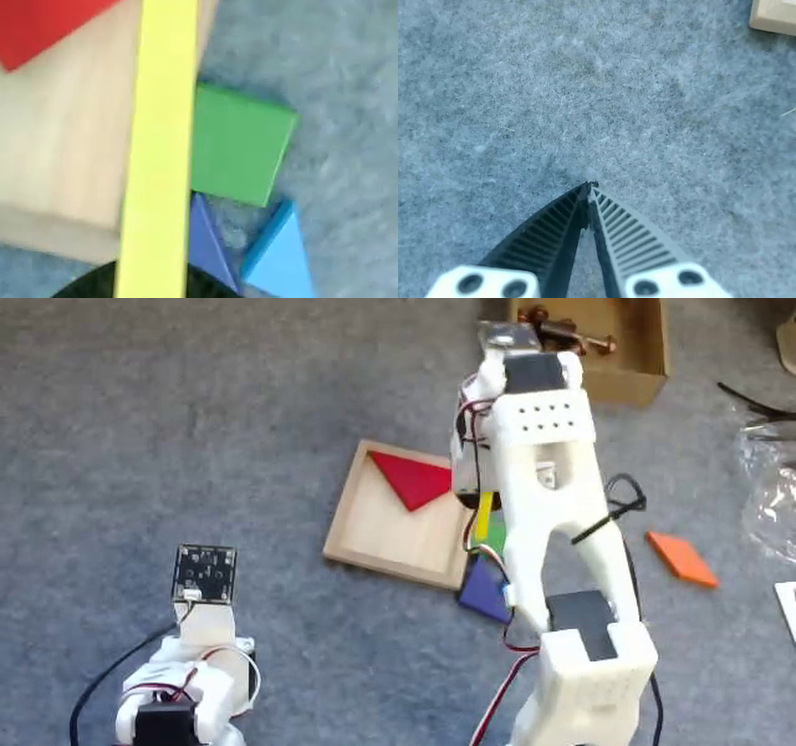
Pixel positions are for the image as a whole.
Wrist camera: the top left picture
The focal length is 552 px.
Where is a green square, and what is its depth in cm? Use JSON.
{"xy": [237, 142], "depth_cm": 18.4}
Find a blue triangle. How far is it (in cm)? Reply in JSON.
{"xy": [279, 253], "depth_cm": 20.0}
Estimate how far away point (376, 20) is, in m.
0.177
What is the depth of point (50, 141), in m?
0.193
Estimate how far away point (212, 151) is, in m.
0.185
